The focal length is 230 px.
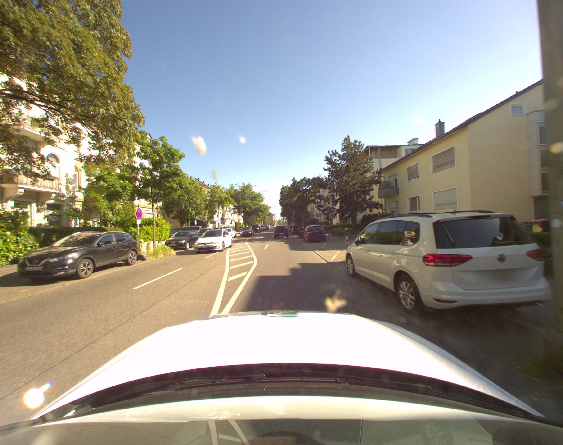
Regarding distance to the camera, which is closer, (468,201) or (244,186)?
(468,201)

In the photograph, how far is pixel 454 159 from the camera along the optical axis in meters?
18.1

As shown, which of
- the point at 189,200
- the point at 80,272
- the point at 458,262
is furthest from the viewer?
the point at 189,200

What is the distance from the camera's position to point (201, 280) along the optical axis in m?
6.51

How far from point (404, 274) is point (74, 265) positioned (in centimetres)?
973

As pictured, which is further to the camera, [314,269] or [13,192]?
[13,192]

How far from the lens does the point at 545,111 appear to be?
7.40 feet

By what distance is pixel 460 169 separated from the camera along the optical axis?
686 inches

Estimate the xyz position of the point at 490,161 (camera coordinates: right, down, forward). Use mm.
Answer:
(14698, -4271, 16537)

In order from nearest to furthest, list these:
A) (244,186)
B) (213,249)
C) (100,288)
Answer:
(100,288)
(213,249)
(244,186)

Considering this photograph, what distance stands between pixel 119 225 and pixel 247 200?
3452 cm

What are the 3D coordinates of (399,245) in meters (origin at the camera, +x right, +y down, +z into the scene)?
(2.08, 0.40, 4.12)

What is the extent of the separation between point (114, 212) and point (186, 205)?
52.7 ft

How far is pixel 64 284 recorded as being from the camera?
7182 mm

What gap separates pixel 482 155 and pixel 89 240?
24.1 meters

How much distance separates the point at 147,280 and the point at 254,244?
1202 cm

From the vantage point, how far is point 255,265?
28.5 ft

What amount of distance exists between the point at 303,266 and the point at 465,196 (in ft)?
51.5

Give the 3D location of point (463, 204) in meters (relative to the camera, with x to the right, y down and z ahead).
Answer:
(13.39, -1.30, 17.27)

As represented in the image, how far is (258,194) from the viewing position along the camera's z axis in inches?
2124

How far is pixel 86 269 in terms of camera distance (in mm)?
8005

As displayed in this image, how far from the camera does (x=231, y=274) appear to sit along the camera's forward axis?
7.16 m
